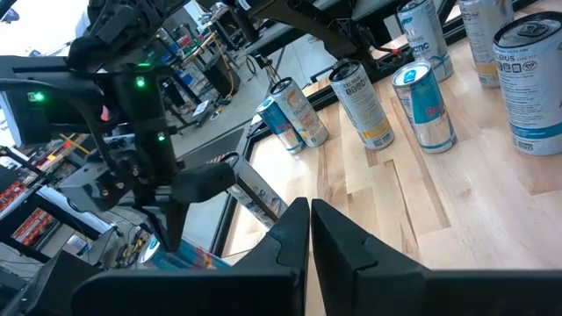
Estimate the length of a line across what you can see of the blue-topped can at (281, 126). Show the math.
Real size ≈ 14.0 cm
Edge pixels: (262, 102), (300, 151)
Size in the image = √((300 − 262)² + (151 − 102)²) = 62 px
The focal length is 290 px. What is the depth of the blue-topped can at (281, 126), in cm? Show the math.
Distance from the camera = focal length × real size / size in the image = 290 × 14.0 / 62 = 65.5 cm
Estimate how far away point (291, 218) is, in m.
0.09
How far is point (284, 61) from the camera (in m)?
3.49
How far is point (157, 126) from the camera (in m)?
0.30
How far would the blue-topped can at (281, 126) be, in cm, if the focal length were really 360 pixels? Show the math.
Distance from the camera = focal length × real size / size in the image = 360 × 14.0 / 62 = 81.3 cm
